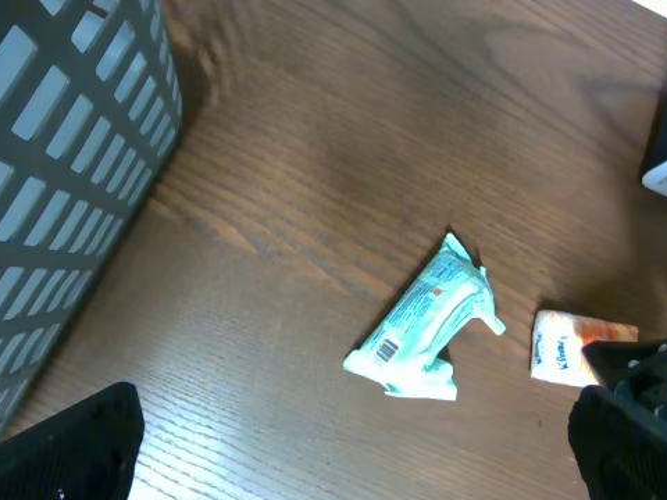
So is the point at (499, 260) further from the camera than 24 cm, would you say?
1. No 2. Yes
2.
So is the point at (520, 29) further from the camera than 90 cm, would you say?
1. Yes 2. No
2.
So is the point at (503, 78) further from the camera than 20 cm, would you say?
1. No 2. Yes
2.
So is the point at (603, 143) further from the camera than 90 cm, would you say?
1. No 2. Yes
1.
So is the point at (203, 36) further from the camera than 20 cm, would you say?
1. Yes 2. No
1.
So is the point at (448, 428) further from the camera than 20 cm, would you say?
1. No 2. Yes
2.
